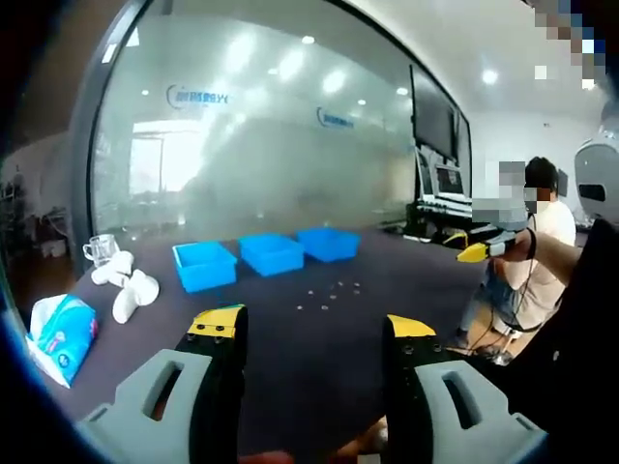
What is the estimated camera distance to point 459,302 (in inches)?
11.59

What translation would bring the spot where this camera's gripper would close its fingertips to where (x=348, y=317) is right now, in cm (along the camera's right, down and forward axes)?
(5.3, 9.4, 16.3)

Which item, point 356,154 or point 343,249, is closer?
point 343,249

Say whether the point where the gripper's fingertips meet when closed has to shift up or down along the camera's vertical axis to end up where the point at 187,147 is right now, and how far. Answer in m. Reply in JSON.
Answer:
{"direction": "up", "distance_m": 0.305}

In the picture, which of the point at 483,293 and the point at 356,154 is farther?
the point at 356,154

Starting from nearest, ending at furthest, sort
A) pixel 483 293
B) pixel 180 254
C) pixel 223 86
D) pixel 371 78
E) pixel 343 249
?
pixel 483 293 → pixel 180 254 → pixel 343 249 → pixel 223 86 → pixel 371 78

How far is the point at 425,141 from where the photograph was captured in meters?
0.747

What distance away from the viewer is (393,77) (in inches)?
45.15

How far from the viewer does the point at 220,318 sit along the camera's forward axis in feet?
0.278

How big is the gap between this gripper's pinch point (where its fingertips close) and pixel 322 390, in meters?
0.121

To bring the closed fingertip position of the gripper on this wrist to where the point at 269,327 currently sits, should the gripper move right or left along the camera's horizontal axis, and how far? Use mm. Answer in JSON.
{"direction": "left", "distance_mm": 62}

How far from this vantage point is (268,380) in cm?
16.3

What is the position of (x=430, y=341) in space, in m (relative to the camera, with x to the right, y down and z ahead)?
(0.051, 0.052, 0.068)

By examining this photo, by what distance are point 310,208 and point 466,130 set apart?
356.5 centimetres

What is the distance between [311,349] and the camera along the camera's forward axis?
0.713ft

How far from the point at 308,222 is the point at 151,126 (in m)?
0.758

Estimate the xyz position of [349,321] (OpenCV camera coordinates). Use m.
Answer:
(0.050, 0.146, 0.277)

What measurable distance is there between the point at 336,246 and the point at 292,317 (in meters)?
0.264

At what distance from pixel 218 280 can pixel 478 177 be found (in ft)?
13.162

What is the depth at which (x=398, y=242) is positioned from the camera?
2.336 feet

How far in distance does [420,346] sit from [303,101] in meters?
0.932

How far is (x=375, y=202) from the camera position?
1185 millimetres

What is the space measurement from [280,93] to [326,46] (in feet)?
1.490

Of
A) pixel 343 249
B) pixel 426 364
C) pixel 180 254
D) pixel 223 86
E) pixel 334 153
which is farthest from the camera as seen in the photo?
pixel 334 153

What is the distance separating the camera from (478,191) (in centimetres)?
277.3

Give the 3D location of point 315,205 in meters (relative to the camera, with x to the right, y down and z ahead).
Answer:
(0.001, -0.080, 0.925)

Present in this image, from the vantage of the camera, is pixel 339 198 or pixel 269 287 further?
pixel 339 198
